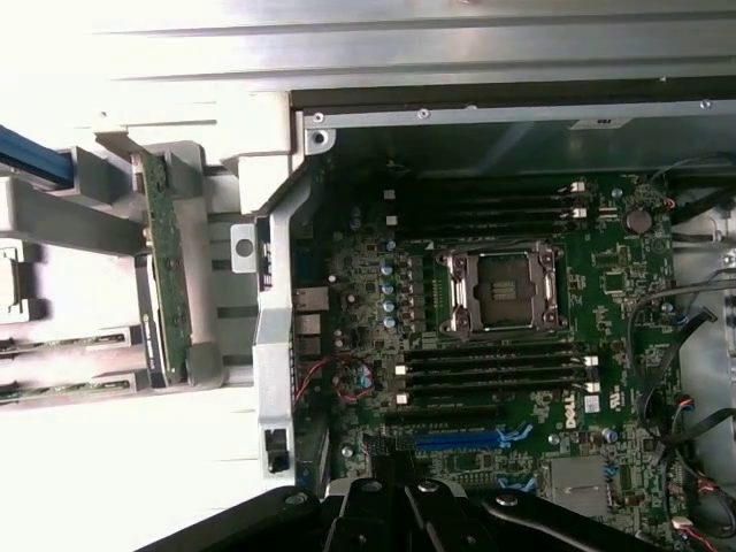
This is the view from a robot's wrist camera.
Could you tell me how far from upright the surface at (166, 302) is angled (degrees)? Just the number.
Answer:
4
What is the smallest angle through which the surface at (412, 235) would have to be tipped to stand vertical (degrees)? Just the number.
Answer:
82
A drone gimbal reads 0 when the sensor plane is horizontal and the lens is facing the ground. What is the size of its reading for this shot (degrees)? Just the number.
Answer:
3
